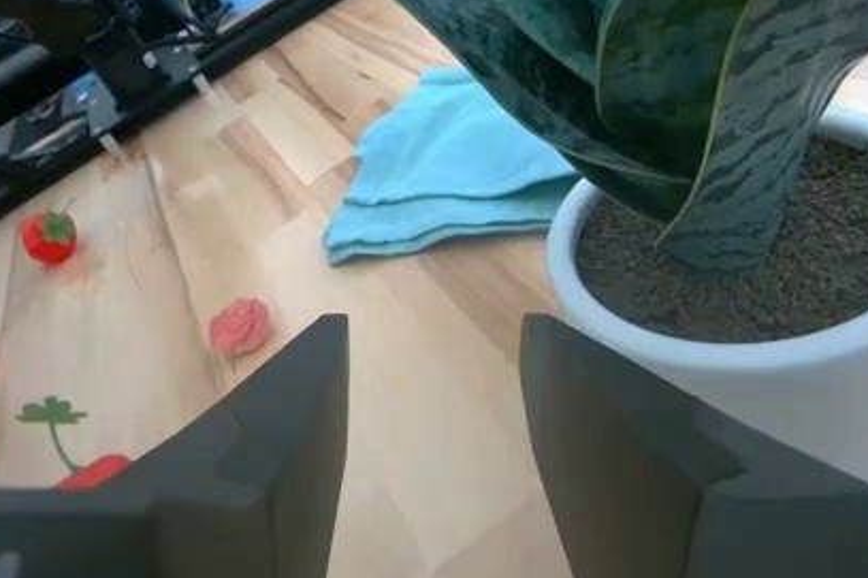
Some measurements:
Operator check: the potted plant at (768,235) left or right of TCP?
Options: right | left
right
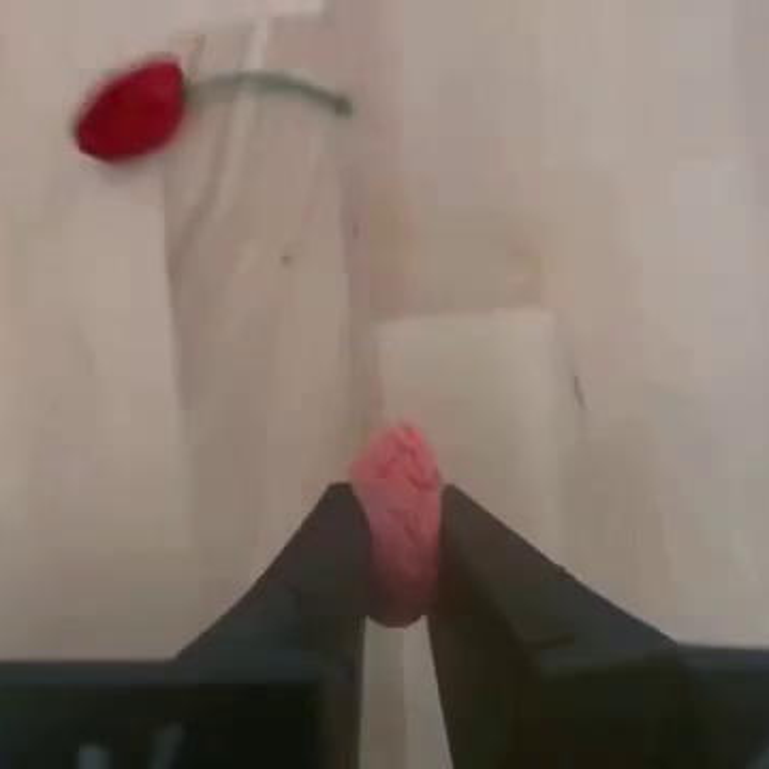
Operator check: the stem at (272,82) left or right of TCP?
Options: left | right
left
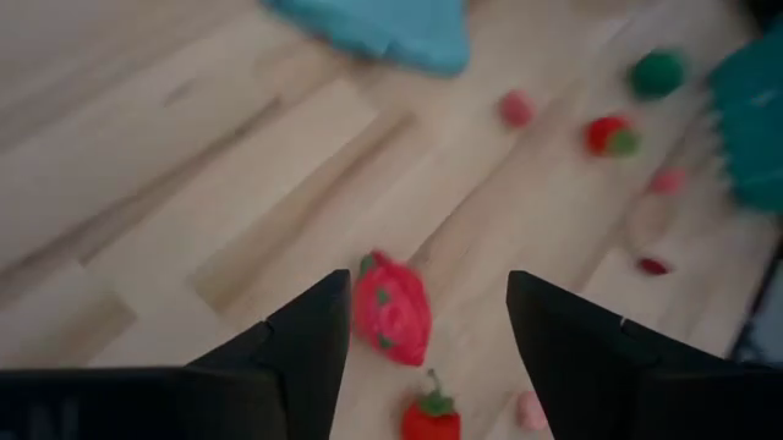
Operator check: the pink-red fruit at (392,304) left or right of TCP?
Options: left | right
left
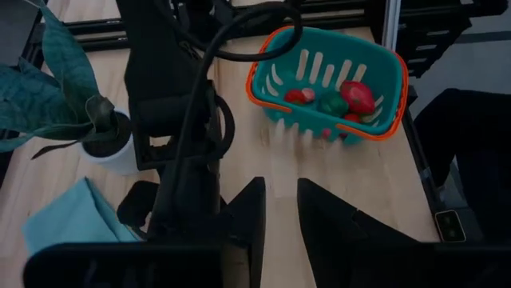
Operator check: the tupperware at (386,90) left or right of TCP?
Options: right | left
right
